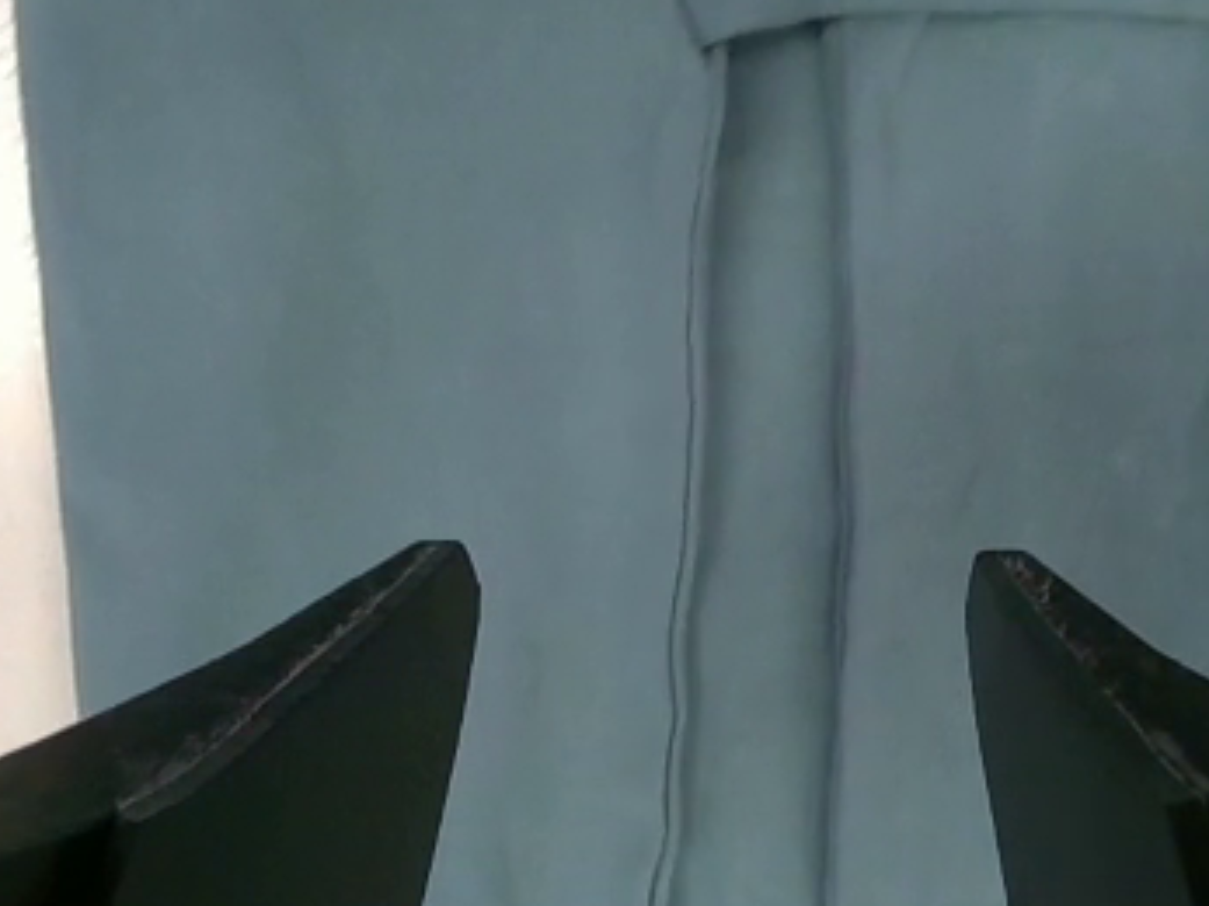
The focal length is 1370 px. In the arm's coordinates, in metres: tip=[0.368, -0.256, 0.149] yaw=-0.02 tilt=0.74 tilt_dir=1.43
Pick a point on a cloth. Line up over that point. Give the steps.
Cloth: at (702, 71)
Where the gripper would land: (678, 415)
Gap right in the picture ≈ 0.005 m
Gap up in the picture ≈ 0.065 m
Picture right, in the arm's axes = (cos(yaw), sin(yaw)) = (cos(-0.02), sin(-0.02)) = (1.000, -0.020)
Picture up, in the arm's axes = (-sin(yaw), cos(yaw)) = (0.020, 1.000)
Move = gap right × picture right + gap up × picture up = 0.005 × (1.000, -0.020) + 0.065 × (0.020, 1.000) = (0.006, 0.065) m
Goal = tip + move = (0.368, -0.256) + (0.006, 0.065) = (0.374, -0.191) m
Distance to move = √(0.006² + 0.065²) = 0.065 m
Lined up already (within 0.02 m)? 0.065 ≥ 0.02, so no
